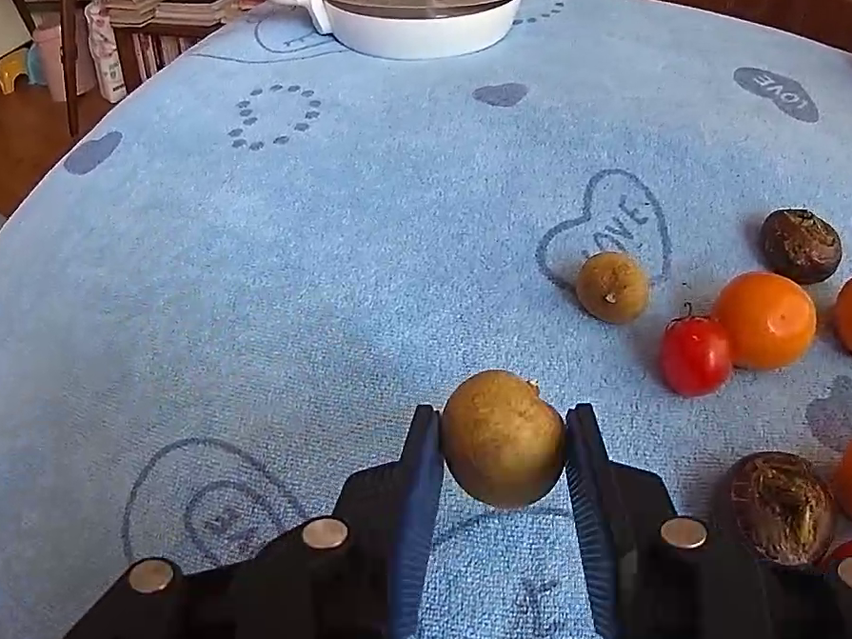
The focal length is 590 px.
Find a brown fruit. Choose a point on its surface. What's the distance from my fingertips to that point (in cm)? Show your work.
Where the fingertips would meet: at (502, 424), depth ≈ 13.1 cm
Brown fruit: at (503, 437), depth ≈ 10.7 cm
Ahead = object depth - fingertip depth = 10.7 - 13.1 = -2.4 cm
Right of the fingertips ≈ 0.0 cm
Down from the fingertips ≈ -0.4 cm
Total distance = √(ahead² + right² + down²) = √((-2.4)² + 0.0² + (-0.4)²) = 2.4 cm
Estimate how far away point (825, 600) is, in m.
0.061
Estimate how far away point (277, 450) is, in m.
0.169
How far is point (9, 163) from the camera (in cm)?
151.5
